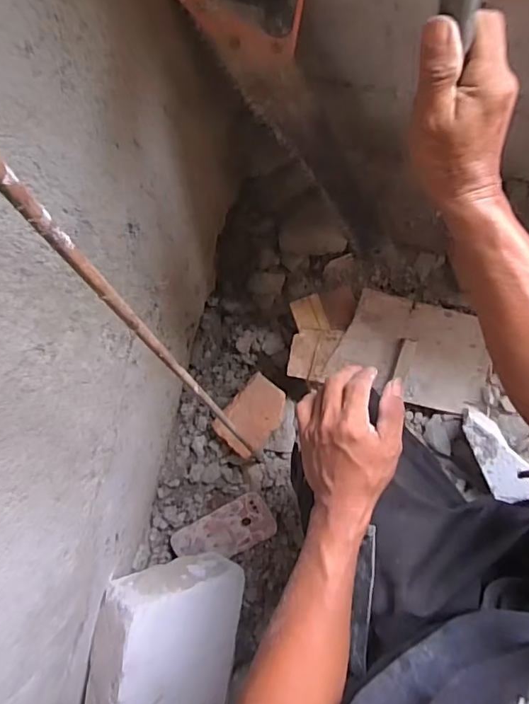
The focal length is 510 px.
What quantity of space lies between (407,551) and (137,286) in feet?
1.182

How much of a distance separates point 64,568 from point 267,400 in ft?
1.120

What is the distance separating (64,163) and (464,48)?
26.7 cm

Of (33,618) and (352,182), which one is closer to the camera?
(33,618)

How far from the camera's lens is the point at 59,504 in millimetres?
473

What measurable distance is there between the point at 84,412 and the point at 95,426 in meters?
0.040

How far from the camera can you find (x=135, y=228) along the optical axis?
18.79 inches

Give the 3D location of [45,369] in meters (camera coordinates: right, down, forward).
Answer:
(-0.168, 0.014, 0.390)

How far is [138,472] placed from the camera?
664 millimetres

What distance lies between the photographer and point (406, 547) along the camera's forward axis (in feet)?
1.481

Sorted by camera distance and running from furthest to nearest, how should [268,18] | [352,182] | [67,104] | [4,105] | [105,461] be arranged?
[352,182]
[105,461]
[268,18]
[67,104]
[4,105]

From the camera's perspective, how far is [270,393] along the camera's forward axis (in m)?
0.743

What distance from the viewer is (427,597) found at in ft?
1.466

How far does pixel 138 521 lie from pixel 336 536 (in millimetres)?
407

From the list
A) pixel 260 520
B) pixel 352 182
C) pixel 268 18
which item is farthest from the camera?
pixel 260 520

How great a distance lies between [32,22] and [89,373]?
27.2cm

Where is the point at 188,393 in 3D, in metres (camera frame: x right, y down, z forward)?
(-0.116, 0.064, 0.772)

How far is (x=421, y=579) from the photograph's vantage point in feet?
1.473

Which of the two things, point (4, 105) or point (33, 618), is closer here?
point (4, 105)

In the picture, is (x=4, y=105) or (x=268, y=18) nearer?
(x=4, y=105)

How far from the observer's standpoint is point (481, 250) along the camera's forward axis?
35.7 cm

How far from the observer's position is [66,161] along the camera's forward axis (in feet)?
1.138

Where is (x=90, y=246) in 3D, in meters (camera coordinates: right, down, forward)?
(-0.140, -0.085, 0.407)
